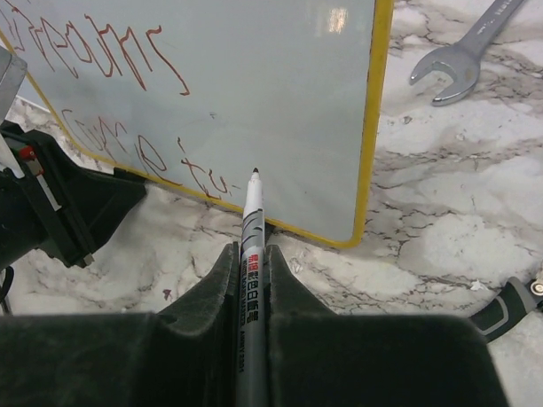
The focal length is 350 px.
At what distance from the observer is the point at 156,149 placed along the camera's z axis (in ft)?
0.893

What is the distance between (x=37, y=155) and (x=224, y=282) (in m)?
0.178

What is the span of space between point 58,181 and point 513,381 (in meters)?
0.307

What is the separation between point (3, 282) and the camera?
0.345 m

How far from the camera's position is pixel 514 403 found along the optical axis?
198 mm

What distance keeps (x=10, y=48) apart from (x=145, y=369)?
1.077 feet

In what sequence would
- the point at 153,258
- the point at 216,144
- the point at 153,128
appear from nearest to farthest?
the point at 216,144 < the point at 153,128 < the point at 153,258

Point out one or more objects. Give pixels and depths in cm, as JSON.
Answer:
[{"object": "marker", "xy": [253, 205], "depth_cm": 16.1}]

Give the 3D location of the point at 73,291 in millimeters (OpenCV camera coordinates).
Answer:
(-190, 84, 328)

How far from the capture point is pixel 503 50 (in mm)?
269

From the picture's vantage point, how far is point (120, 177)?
1.063ft

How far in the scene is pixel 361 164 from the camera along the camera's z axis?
0.176 metres

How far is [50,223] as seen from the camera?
0.223 m

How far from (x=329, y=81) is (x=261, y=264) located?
8.3 cm

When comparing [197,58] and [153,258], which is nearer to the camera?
[197,58]

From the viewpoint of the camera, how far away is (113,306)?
308 millimetres

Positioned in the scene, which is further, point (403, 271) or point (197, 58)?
point (403, 271)

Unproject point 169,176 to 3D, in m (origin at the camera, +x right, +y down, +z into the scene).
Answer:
(-0.087, -0.023, 0.295)
